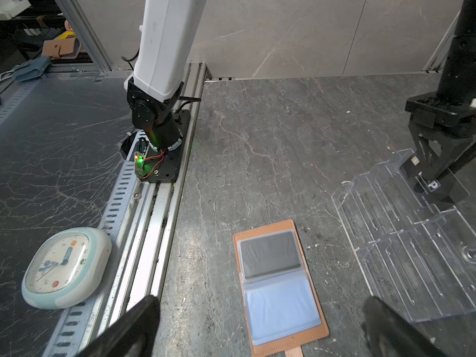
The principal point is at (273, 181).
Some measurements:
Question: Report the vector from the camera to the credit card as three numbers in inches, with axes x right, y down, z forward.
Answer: (9.2, 0.1, 11.1)

